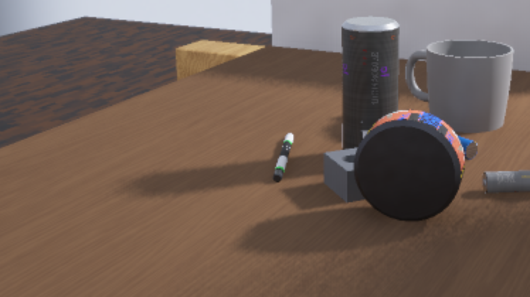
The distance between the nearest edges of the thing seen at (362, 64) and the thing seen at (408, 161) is 3.3 in.
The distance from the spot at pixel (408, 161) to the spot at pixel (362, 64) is 5.5 in.
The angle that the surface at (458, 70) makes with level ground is 88°.
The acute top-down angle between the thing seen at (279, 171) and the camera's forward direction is 8°.
